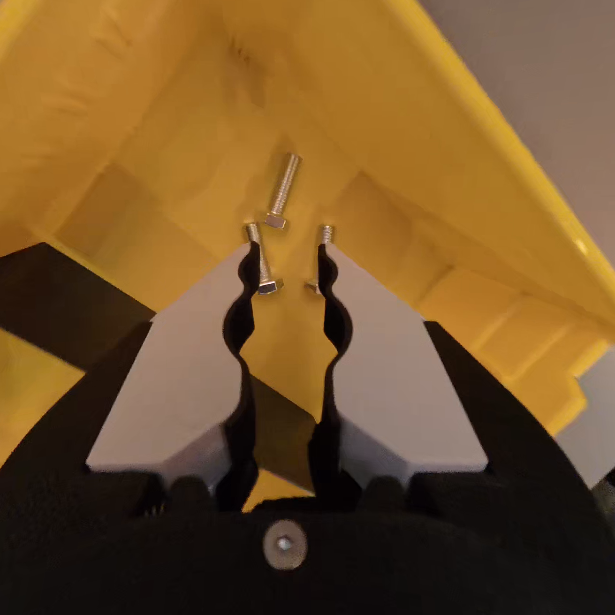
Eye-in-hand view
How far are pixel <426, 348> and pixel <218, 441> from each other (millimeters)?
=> about 50 mm
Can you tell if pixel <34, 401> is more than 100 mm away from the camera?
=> yes
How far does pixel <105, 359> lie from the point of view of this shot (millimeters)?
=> about 81 mm
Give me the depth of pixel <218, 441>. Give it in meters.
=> about 0.069 m
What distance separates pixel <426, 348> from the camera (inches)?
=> about 3.5 in
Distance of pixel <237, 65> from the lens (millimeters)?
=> about 168 mm
